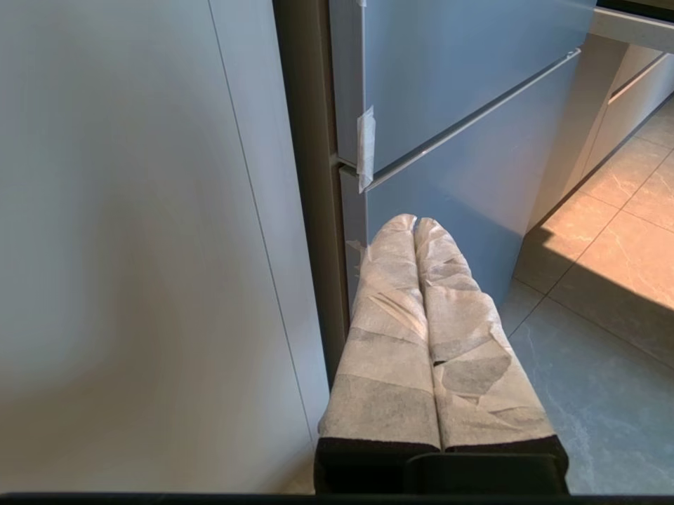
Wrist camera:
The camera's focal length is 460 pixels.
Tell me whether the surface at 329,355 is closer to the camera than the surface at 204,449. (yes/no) No.
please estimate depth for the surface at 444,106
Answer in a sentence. The distance between the lens and the surface at 444,106 is 58.8 centimetres.
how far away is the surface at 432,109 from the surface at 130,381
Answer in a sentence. Measured in 3D, the distance from the surface at 130,381 to the surface at 432,109 is 48.4 centimetres.
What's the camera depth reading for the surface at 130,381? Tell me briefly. The surface at 130,381 sits 54.2 centimetres from the camera.
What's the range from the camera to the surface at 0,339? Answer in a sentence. Along the camera's viewing axis, the surface at 0,339 is 42.6 centimetres out.
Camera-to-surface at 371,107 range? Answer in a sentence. In this image, the depth of the surface at 371,107 is roughly 47.4 centimetres.
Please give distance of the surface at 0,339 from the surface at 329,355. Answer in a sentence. The distance separating the surface at 0,339 and the surface at 329,355 is roughly 57.4 centimetres.
